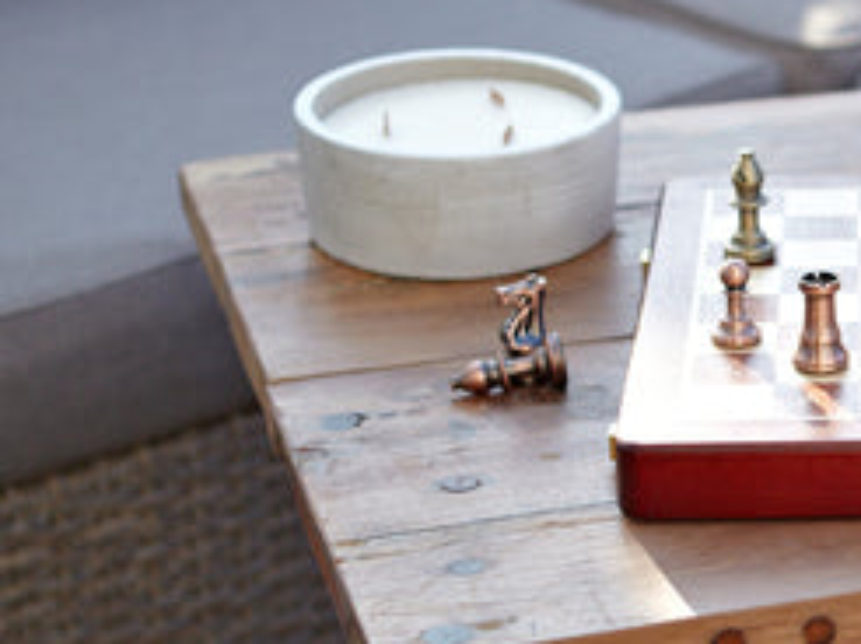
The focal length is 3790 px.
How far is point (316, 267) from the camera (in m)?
1.56
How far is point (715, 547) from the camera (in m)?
1.36
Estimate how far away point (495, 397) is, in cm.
145.3
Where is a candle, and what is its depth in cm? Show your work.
Pixel: (460, 162)
Endpoints: (299, 166), (617, 155)
Size in pixels = √((617 − 299)² + (166 − 155)²) = 318 px
Real size ≈ 13.0 cm
Distance from the camera = focal length × real size ÷ size in pixels = 3790 × 13.0 ÷ 318 = 154.9 cm
